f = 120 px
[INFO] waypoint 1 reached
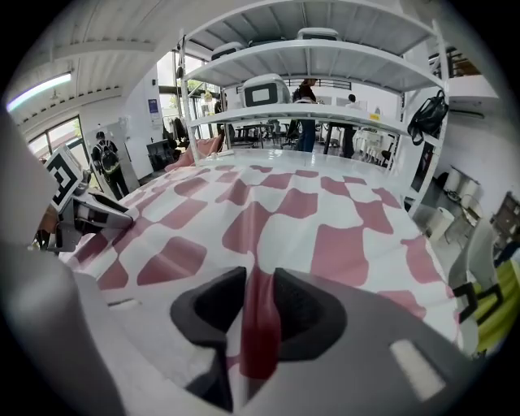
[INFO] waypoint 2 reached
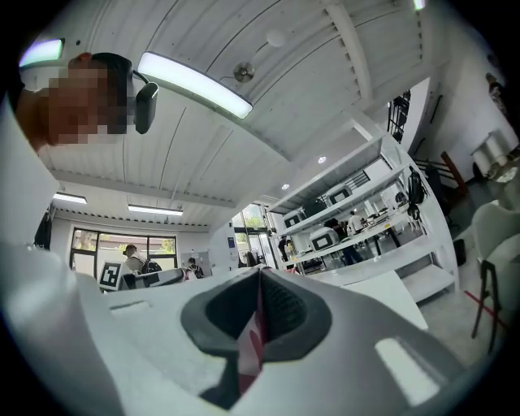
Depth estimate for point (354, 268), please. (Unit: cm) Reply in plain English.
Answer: Close to 129 centimetres.
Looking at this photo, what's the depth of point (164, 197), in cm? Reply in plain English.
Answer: 224 centimetres or so.
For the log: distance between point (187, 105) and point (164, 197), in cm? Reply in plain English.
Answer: Close to 196 centimetres.
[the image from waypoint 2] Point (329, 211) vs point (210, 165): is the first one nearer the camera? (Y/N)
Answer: Y.
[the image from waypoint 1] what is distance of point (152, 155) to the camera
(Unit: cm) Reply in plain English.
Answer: Maybe 271 centimetres.
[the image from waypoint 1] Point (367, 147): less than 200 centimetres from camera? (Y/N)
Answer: N.
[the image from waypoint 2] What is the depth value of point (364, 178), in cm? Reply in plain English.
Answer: Depth: 575 centimetres.
